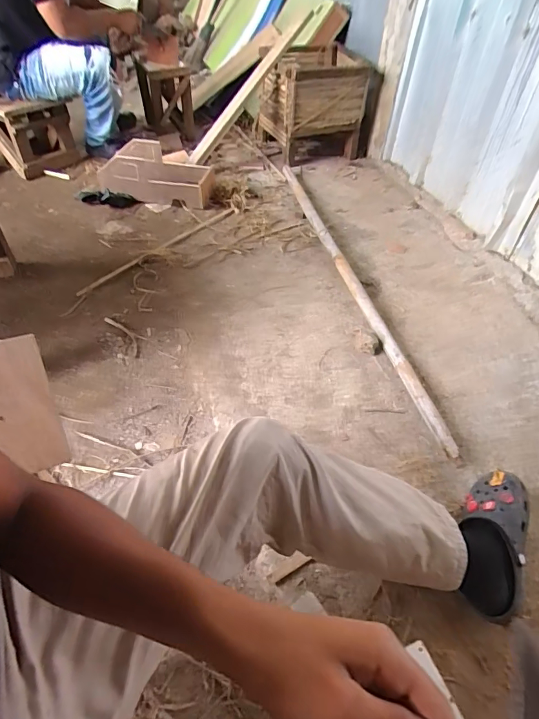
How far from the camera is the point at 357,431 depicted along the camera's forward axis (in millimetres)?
952

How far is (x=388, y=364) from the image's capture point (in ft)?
3.555

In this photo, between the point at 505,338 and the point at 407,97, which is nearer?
the point at 505,338

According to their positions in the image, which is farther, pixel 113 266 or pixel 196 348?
pixel 113 266

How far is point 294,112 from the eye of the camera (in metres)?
1.723

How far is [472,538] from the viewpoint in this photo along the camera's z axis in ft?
2.338

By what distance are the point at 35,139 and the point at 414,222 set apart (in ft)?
5.243

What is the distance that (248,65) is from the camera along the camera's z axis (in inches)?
84.80

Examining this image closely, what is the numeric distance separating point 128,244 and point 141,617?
1.290m

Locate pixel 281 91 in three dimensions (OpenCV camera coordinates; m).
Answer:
(0.048, -1.100, 1.771)

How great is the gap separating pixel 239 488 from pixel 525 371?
892 mm

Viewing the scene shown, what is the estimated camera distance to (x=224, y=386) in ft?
3.384

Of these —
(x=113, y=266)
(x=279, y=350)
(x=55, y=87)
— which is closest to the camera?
(x=279, y=350)

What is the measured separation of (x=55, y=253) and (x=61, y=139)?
69.1 cm

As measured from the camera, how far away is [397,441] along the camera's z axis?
36.74 inches

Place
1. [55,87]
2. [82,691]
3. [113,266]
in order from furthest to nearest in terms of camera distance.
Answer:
[55,87], [113,266], [82,691]

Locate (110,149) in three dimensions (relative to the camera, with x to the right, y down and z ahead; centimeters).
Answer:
(-69.2, -91.6, 188.1)

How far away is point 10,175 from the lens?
1807 mm

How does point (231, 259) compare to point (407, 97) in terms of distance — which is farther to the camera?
point (407, 97)

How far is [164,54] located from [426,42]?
1.122 metres

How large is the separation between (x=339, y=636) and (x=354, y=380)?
2.740 ft

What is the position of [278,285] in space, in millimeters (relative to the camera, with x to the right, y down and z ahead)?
(28, -224, 1307)

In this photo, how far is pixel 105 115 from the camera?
170.6 cm
